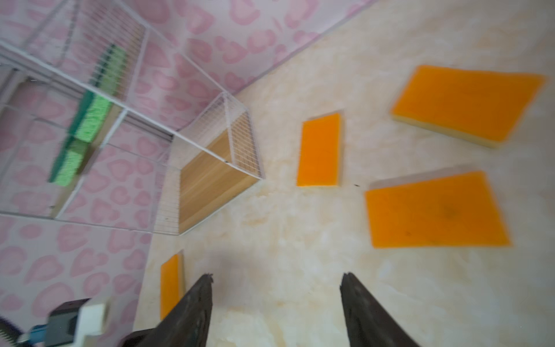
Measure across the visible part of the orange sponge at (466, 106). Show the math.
Actual size ≈ 7.6 cm
Edges: (464, 139), (470, 70)
Apparent size = √((470 - 464)² + (139 - 70)²) = 69 px
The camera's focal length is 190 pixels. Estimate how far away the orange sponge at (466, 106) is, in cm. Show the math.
Distance = focal length · actual size / apparent size = 190 · 7.6 / 69 = 20.9 cm
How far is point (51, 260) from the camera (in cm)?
50.5
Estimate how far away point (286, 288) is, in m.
0.30
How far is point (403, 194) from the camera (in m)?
0.23
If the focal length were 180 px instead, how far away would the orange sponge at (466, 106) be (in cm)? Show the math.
Distance = focal length · actual size / apparent size = 180 · 7.6 / 69 = 19.8 cm
